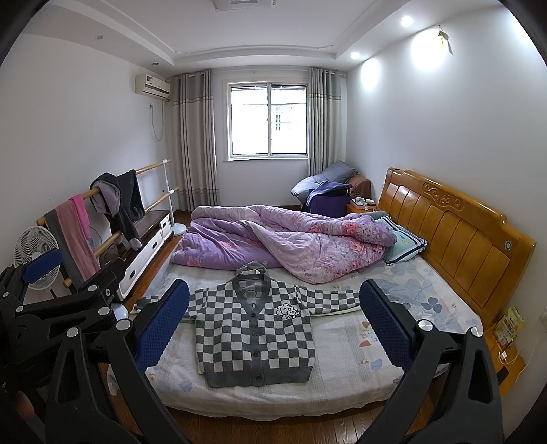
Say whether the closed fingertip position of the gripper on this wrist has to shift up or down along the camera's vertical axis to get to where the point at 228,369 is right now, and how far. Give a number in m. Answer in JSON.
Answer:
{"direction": "down", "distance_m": 0.533}

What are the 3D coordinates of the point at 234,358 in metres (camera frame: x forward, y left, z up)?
(0.714, 0.151, -0.537)

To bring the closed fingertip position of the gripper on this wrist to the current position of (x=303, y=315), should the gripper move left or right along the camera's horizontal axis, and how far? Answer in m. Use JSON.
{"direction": "right", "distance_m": 0.153}

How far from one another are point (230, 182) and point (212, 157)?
52.9 cm

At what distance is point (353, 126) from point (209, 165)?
2.452m

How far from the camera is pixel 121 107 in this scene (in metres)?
1.682

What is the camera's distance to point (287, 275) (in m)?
1.309

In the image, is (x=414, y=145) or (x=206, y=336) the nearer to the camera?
(x=206, y=336)

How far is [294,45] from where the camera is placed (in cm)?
213.5

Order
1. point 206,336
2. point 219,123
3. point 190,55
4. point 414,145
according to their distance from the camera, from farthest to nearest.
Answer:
point 219,123 → point 190,55 → point 414,145 → point 206,336

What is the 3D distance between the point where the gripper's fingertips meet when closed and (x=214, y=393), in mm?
803

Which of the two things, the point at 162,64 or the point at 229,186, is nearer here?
the point at 162,64

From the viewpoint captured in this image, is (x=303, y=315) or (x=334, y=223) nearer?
(x=303, y=315)

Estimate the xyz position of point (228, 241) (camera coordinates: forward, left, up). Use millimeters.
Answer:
(1535, 317, -130)

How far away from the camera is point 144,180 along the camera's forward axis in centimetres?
235.5

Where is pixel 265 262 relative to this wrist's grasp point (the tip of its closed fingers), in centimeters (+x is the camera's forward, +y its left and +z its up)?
(122.9, 4.2, -21.2)

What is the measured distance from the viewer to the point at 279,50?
7.290 feet

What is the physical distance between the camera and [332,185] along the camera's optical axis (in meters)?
2.701

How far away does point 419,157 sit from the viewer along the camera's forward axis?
5.088ft

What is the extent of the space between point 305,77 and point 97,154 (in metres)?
3.248

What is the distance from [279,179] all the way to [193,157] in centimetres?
150.1

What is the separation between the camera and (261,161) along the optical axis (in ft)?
11.261

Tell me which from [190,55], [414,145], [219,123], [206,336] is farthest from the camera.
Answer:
[219,123]

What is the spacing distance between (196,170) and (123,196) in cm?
183.7

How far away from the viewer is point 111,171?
1.732 metres

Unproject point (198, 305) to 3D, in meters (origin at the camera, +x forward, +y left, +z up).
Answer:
(1.017, 0.387, -0.430)

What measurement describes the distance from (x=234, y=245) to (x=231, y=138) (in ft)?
7.961
